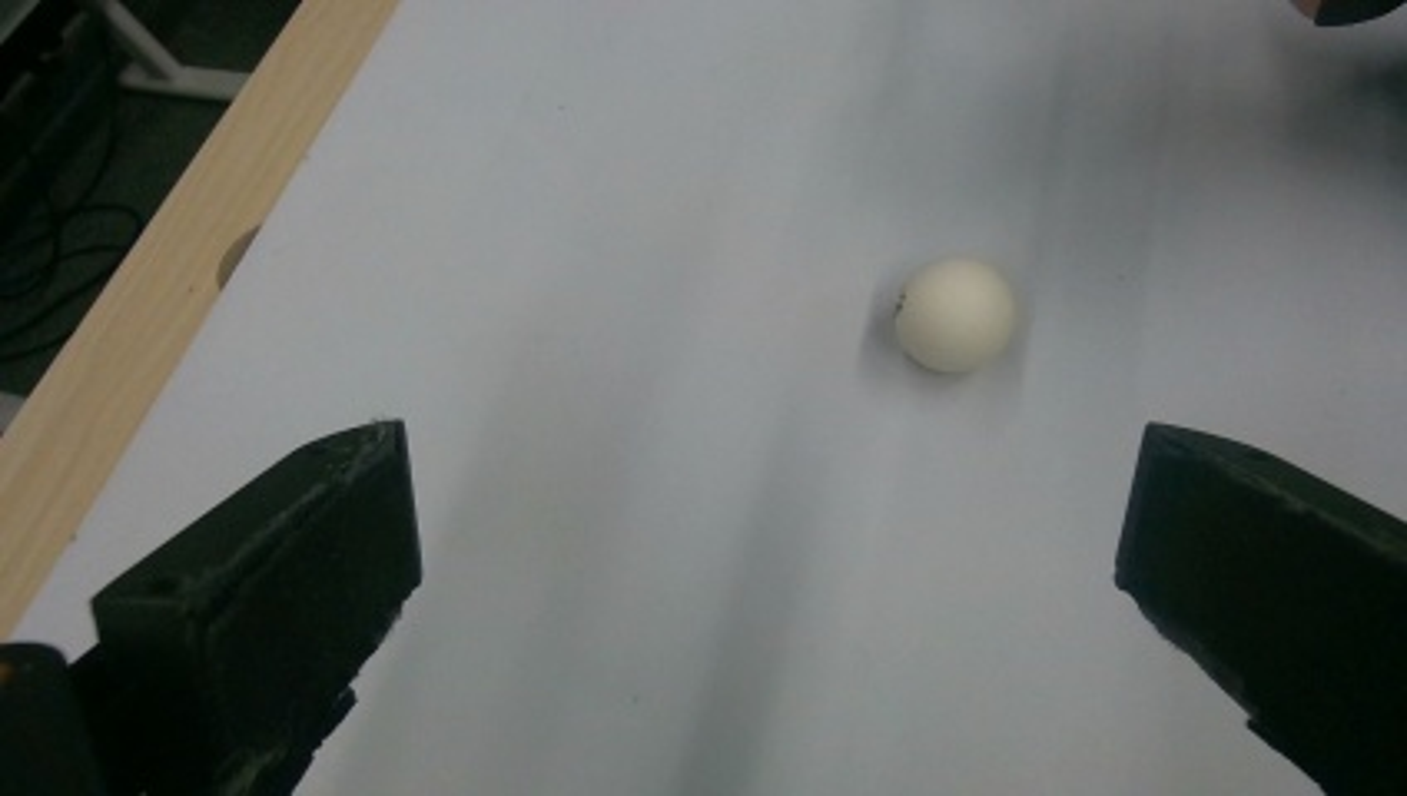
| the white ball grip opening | 4cm |
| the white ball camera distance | 24cm |
